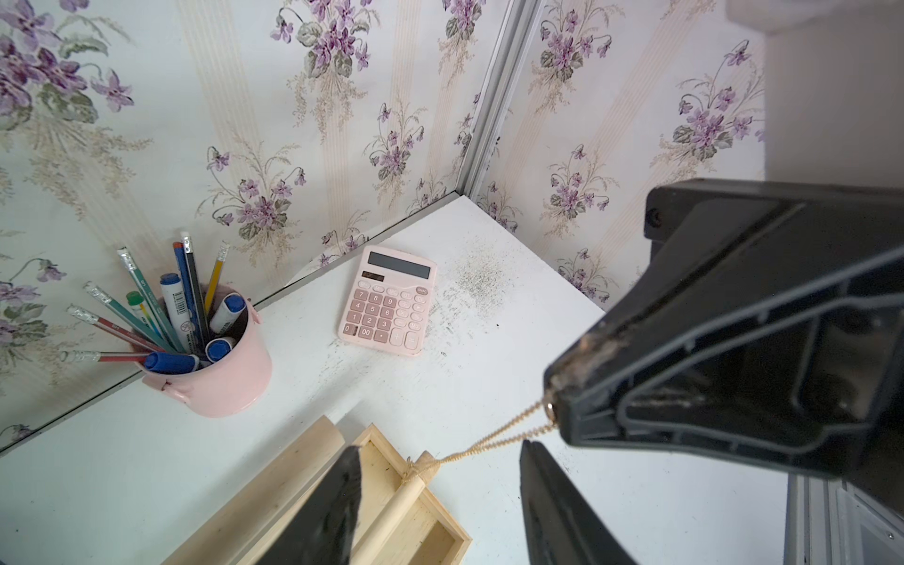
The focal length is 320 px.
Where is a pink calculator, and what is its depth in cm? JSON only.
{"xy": [387, 307], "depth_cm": 46.6}
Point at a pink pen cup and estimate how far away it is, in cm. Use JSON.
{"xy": [221, 389], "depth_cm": 31.0}
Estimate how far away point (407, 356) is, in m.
0.449
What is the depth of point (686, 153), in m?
0.462
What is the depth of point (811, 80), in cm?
8.4
